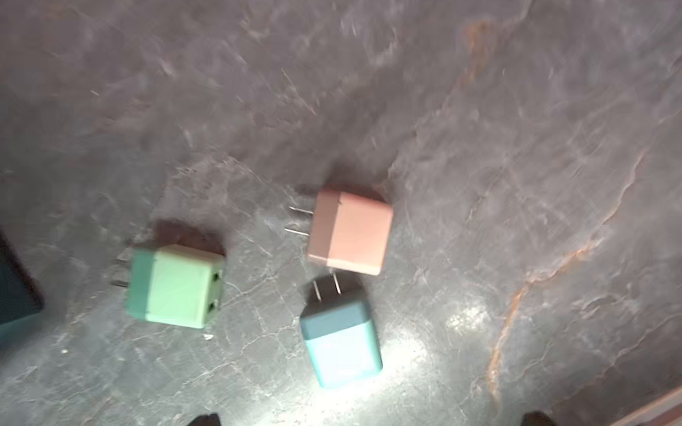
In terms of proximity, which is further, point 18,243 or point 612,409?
point 18,243

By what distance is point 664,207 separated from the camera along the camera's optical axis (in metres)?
0.215

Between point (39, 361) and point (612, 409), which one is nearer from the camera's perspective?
point (612, 409)

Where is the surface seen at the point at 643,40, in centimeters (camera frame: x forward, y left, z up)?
(21.6, -19.4, 10.2)

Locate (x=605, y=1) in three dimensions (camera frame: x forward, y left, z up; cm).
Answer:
(21.7, -16.8, 12.4)

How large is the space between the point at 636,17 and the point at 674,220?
12.5 centimetres

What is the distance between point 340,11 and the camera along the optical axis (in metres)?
0.226

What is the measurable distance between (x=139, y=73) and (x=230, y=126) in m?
0.063

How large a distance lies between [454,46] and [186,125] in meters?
0.176

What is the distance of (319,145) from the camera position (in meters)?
0.227

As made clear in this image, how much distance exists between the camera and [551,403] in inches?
8.64

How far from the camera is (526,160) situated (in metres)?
0.220

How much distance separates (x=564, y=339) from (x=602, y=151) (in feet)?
0.389

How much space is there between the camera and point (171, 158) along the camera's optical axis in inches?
9.15

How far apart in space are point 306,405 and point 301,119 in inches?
6.98

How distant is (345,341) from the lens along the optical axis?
0.201 meters

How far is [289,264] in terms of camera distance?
0.753ft

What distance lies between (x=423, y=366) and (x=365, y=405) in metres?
0.047

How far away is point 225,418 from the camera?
0.762ft

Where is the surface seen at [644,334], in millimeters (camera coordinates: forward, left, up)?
(216, -206, -77)
